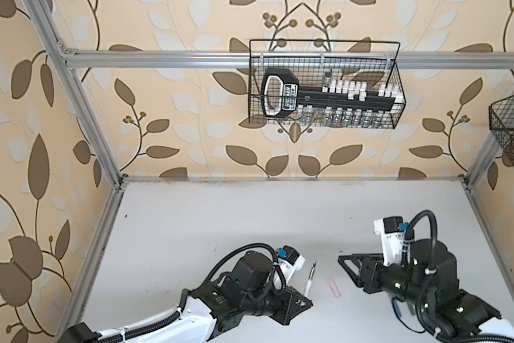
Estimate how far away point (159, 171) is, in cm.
125.1
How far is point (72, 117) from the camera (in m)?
1.029
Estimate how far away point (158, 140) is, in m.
1.140
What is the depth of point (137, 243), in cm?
107.7
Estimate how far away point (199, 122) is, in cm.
109.3
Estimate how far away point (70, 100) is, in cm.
100.4
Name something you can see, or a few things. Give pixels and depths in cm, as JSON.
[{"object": "pink pen cap", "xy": [334, 287], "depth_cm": 96.9}, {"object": "aluminium frame back crossbar", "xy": [66, 58], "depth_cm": 92.3}, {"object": "black white tool in basket", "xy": [281, 93], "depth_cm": 84.7}]
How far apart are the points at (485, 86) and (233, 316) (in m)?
0.908
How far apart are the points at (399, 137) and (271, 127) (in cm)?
39.1
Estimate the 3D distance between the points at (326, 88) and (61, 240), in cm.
76.5
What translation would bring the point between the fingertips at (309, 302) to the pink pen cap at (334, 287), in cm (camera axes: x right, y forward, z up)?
8.2, 15.9, 0.1
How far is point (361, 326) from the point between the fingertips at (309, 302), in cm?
17.8
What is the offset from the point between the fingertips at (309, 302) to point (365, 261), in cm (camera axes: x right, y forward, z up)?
9.4, -11.4, 10.1
